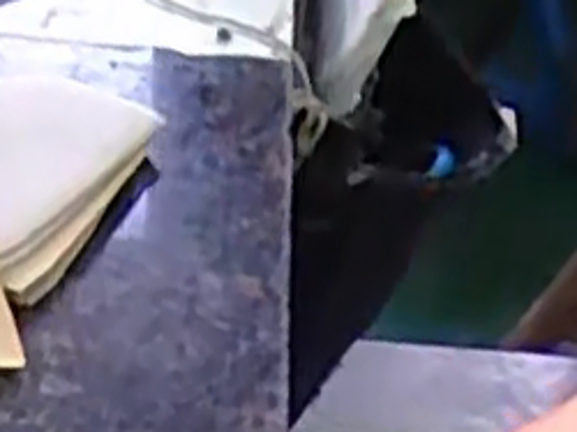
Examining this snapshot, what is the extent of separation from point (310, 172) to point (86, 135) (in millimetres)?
139

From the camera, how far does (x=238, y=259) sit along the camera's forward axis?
16.35 inches

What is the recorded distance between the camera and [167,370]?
1.242 ft

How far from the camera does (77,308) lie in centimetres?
39.5

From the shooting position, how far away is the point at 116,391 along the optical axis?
0.37m

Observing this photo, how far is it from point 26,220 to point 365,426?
768mm

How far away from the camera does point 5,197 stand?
399 mm

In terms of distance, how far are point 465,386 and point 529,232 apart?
24.04 inches

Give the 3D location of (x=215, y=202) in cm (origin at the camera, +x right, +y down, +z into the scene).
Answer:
(-2.2, -0.4, 43.5)

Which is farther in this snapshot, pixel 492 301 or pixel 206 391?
pixel 492 301

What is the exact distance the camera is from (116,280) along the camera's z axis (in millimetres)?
406

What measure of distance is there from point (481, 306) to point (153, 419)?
59.56 inches

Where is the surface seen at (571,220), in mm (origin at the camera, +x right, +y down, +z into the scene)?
(344, 6, 1764)

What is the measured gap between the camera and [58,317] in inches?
15.33

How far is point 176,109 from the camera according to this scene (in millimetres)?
461

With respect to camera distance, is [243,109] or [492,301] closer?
[243,109]

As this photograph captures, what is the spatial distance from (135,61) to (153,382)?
147mm

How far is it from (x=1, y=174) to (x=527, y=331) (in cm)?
104.6

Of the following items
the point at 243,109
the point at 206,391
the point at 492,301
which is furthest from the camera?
the point at 492,301

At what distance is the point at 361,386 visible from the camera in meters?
1.15

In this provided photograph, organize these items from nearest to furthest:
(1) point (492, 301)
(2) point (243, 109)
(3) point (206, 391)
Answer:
(3) point (206, 391) < (2) point (243, 109) < (1) point (492, 301)

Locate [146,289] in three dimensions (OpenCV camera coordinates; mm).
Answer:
(-41, 21, 403)
